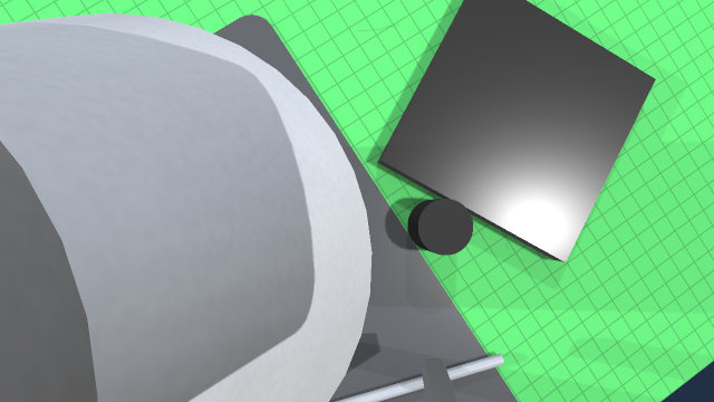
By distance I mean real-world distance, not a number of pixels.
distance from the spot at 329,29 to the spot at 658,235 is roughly 16.3 cm
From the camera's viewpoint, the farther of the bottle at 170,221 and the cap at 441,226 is the cap.
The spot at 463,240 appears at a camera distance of 16.6 cm.
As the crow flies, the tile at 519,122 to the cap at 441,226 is 5.4 cm.
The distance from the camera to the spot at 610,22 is 19.2 cm.
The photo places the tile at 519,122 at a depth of 17.8 cm.
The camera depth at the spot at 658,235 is 19.3 cm.
